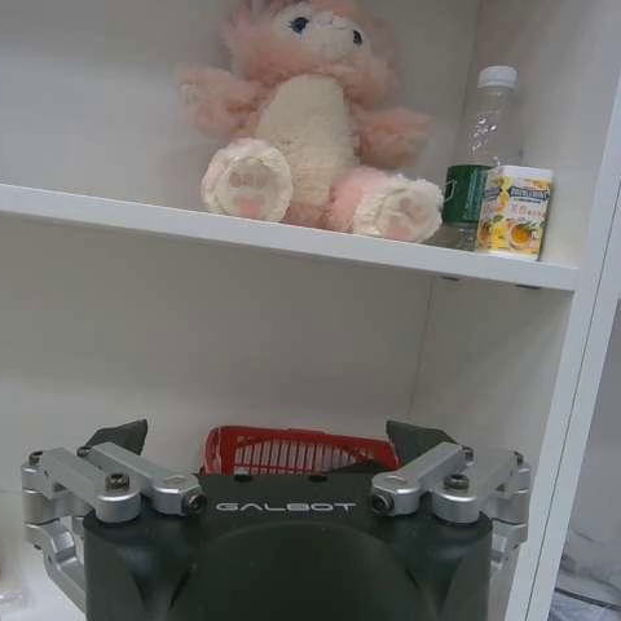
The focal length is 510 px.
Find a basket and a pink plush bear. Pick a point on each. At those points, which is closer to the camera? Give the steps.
Basket: pixel (237, 449), depth ≈ 61.3 cm
Pink plush bear: pixel (299, 117), depth ≈ 46.7 cm
Depths: 46.7 < 61.3
Closer to the camera: pink plush bear
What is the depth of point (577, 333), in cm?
39.2
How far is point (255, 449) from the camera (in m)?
0.619
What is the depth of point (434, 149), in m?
0.603
